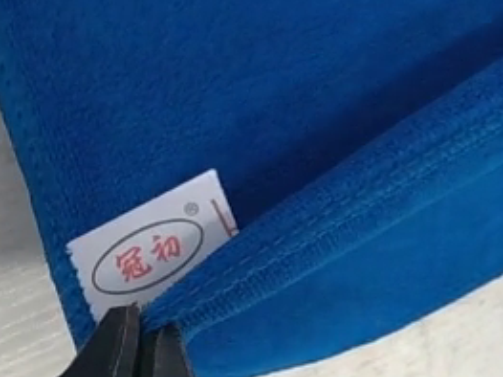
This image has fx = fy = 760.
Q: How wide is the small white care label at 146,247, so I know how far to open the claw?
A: roughly 0.7 in
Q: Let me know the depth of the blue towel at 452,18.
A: roughly 6.9 in
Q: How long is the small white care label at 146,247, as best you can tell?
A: roughly 1.4 in
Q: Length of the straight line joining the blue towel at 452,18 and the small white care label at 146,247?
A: roughly 3.7 in
